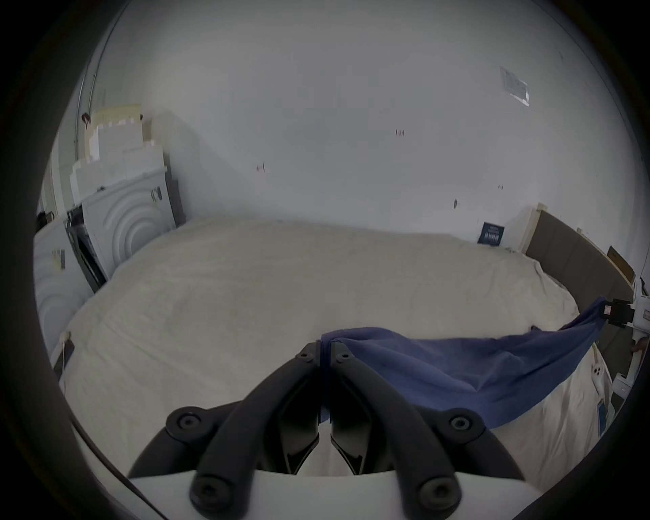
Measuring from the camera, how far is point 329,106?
661mm

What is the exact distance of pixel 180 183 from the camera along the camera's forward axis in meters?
0.940

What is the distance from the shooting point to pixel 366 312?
1.389 ft

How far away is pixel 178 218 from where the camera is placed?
102.0 centimetres

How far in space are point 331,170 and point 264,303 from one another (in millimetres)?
662

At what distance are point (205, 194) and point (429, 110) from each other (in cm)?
126.1

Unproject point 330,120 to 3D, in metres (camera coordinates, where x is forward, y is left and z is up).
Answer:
(0.693, -0.023, 0.614)

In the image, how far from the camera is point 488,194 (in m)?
0.720

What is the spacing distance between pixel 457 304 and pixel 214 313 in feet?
2.054

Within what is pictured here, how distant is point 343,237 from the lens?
767 mm

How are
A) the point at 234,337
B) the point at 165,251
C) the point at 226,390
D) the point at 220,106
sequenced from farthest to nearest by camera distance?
the point at 220,106 > the point at 165,251 > the point at 234,337 > the point at 226,390

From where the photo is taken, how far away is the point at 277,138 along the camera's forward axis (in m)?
0.765

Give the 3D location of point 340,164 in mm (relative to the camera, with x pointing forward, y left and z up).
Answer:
(796, -67, 436)

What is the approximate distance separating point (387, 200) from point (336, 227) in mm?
276

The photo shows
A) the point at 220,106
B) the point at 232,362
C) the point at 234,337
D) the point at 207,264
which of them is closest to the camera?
the point at 232,362

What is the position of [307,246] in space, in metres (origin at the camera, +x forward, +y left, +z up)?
(0.677, 0.065, 0.049)

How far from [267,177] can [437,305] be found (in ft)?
2.948

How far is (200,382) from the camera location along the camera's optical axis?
0.252 meters

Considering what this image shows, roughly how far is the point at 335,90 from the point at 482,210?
0.930 meters

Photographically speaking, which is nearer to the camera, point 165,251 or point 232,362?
point 232,362

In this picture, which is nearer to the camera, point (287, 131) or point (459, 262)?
point (459, 262)

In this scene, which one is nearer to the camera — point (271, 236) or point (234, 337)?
point (234, 337)

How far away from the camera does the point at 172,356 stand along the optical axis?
277 millimetres
